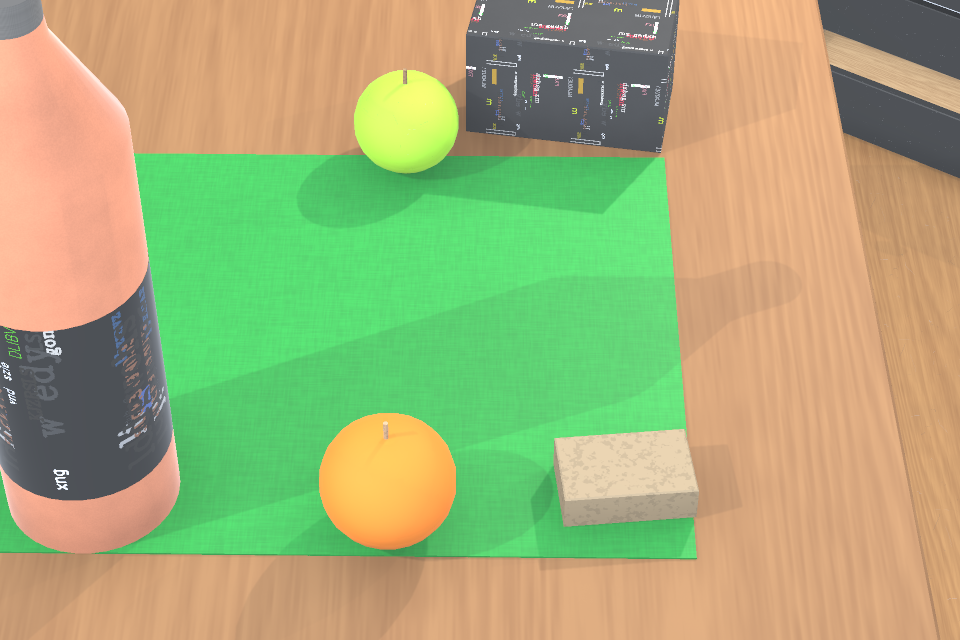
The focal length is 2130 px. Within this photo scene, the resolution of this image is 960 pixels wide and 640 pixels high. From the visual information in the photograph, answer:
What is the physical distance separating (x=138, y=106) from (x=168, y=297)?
178 mm

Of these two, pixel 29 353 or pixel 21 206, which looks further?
pixel 29 353

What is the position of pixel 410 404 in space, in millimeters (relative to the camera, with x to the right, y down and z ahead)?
(-37, 45, 1140)

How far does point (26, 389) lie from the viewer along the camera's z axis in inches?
38.82

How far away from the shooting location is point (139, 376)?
1.008m

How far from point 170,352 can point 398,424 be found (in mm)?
182

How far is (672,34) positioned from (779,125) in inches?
4.02

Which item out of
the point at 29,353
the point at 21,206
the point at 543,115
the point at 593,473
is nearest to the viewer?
the point at 21,206

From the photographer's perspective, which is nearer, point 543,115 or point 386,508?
point 386,508

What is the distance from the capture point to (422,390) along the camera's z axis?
1.148m

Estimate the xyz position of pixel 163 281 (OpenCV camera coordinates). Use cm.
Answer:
(-17.9, -2.2, 120.9)

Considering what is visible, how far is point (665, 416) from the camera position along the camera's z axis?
1.134 m

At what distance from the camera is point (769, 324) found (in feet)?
3.892

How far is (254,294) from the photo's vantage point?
120.2 cm

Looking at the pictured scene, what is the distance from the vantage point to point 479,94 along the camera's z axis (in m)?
1.286

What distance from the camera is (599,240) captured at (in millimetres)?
1235

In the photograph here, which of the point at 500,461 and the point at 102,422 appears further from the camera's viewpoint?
the point at 500,461

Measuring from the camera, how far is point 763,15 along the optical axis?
1.396m

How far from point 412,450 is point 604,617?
4.89 inches

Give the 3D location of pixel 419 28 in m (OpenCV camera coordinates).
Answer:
(-0.039, -0.189, 1.385)

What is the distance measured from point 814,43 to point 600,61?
190 mm

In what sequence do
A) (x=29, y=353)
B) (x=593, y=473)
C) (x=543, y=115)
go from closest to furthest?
(x=29, y=353)
(x=593, y=473)
(x=543, y=115)

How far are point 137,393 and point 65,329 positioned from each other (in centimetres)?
6.6
